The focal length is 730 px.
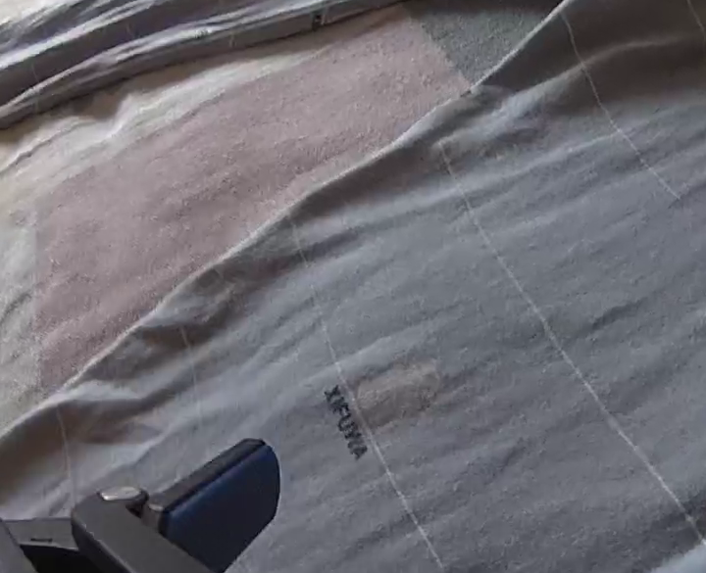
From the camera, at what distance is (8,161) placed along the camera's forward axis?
310 mm

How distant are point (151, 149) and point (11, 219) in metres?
0.069

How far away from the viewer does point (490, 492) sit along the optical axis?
15.5 centimetres

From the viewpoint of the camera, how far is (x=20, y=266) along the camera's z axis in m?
0.259

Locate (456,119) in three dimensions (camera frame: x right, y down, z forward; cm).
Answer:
(3.2, -5.3, 22.6)

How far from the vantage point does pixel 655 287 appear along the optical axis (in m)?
0.172

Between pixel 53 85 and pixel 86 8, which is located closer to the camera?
pixel 53 85

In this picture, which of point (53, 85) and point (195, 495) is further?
point (53, 85)

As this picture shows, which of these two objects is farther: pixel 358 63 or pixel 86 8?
pixel 86 8

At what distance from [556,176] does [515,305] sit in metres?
0.046

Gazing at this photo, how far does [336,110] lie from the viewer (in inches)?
10.03

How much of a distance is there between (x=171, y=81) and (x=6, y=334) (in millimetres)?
130

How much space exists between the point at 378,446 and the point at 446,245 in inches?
2.37

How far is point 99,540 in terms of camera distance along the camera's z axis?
0.084 metres

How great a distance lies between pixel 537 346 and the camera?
0.173 m

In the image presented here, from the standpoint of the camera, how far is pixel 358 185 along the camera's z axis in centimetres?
21.9

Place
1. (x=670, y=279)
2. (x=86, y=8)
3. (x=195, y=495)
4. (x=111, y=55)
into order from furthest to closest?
1. (x=86, y=8)
2. (x=111, y=55)
3. (x=670, y=279)
4. (x=195, y=495)

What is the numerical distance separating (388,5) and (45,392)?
0.648 ft

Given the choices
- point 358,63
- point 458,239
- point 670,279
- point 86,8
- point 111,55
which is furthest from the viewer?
point 86,8

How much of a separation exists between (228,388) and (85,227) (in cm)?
10.6

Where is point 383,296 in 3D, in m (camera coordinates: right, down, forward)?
(0.008, 0.003, 0.193)

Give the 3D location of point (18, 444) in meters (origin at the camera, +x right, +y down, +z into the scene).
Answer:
(-0.103, 0.046, 0.200)

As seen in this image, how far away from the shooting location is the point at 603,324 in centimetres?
17.1
